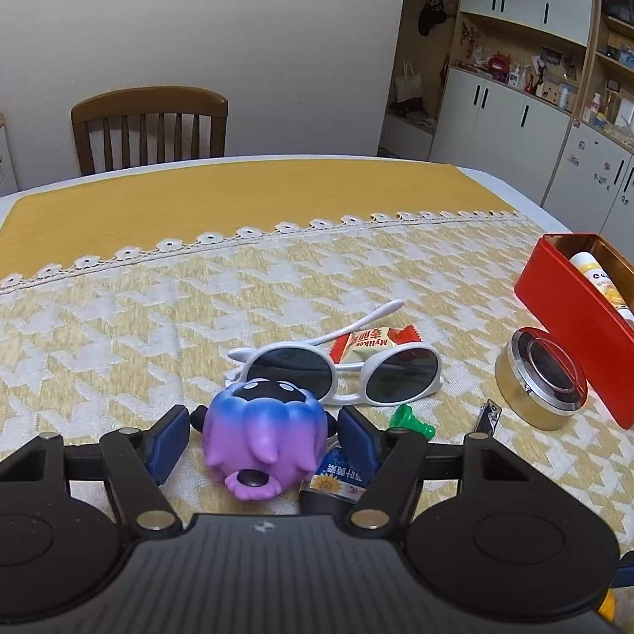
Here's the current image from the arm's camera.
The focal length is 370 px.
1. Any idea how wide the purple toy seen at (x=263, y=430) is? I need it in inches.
1.9
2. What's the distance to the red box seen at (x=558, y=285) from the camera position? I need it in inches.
9.2
